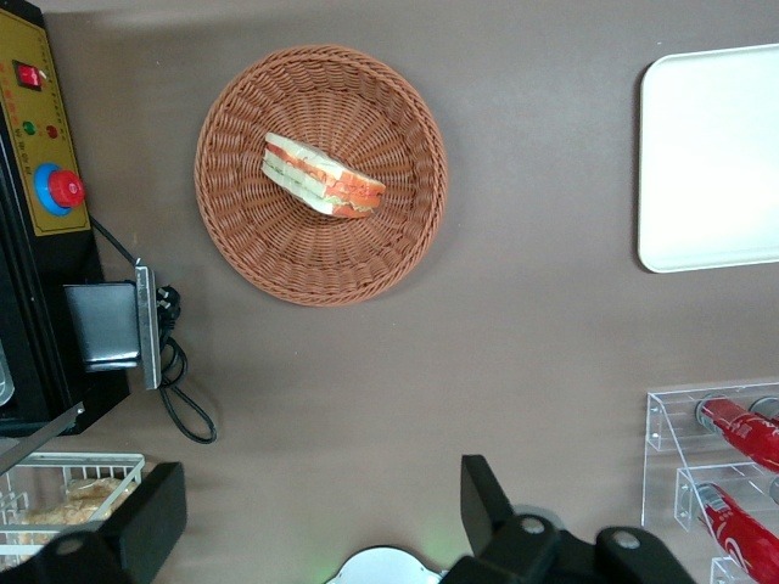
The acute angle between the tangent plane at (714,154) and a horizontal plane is 0 deg.
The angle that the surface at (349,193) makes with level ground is 60 deg.
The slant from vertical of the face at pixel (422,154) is 32 deg.
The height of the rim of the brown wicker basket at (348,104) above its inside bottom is 0.047 m.
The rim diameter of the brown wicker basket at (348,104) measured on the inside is 0.275 m.
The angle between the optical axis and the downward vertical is 12 deg.
